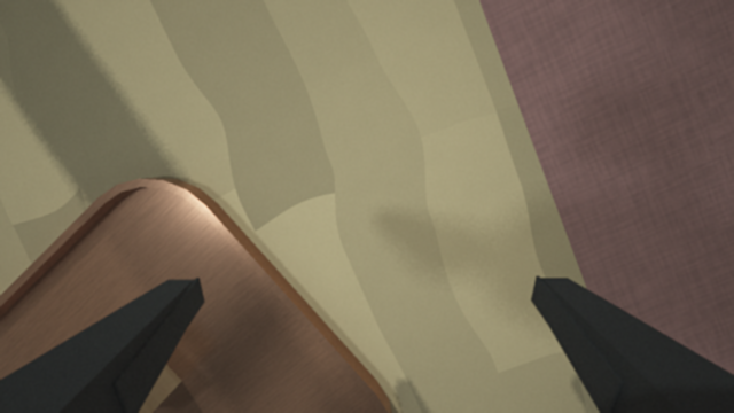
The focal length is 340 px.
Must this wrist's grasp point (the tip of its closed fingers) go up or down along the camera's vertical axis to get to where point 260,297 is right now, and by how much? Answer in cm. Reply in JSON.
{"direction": "down", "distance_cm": 2.7}

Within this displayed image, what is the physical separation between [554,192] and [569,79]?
0.052 meters

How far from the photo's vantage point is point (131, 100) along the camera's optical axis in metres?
0.170

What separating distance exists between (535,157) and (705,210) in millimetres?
83

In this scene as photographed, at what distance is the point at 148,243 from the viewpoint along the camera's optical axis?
0.177 m

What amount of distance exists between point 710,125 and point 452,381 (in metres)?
0.172

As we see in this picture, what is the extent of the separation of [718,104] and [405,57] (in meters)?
0.142

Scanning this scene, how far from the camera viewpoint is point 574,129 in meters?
0.159

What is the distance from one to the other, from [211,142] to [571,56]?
17.5 centimetres

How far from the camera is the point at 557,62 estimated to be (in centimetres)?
15.5

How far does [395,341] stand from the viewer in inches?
7.02

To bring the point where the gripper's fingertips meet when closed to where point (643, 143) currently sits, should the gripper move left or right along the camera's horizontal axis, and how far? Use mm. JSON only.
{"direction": "right", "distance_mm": 128}

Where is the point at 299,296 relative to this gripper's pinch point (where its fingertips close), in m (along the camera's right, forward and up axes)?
(-0.035, 0.092, -0.026)

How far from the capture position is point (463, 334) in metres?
0.175

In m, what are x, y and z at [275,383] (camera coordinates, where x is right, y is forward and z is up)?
(-0.049, 0.183, -0.095)

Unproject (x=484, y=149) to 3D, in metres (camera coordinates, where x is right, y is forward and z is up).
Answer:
(0.056, 0.162, 0.027)

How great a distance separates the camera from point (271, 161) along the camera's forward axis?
0.557 feet

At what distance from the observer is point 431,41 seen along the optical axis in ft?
0.517

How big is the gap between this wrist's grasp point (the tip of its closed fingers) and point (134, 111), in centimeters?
16.0

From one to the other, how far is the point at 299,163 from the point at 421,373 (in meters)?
0.126

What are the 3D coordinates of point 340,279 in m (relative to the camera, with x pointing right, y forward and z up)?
(-0.014, 0.176, -0.038)

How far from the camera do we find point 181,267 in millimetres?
177
